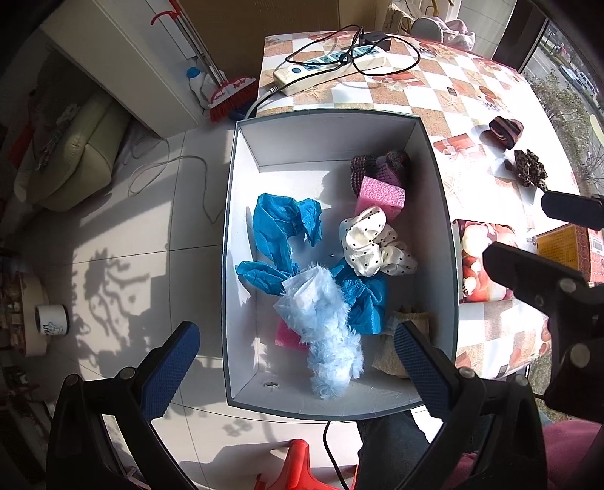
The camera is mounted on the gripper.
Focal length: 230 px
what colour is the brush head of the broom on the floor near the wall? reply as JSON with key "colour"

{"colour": "red"}

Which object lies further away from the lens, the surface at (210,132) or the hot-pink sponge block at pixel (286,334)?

The surface at (210,132)

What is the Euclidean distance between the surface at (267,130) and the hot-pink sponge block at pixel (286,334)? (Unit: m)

0.230 meters

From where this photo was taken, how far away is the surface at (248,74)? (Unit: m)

0.852 meters

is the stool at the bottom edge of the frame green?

No, it's red.

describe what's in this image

A gripper is over a grey open bin holding scrunchies, blue fabric, a fluffy light blue item and pink blocks, next to a table with a checkered cloth in a tiled room.

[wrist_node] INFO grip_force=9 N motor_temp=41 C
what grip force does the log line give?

9 N

